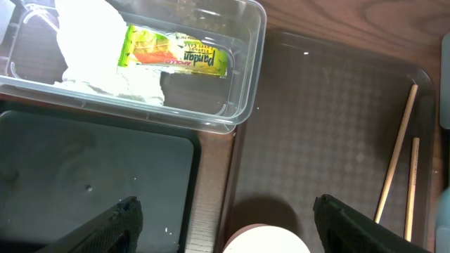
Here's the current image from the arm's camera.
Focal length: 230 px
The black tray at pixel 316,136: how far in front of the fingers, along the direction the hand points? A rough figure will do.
About 23 centimeters.
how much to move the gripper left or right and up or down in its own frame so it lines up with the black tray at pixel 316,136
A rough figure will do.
13 centimeters right, then 9 centimeters down.
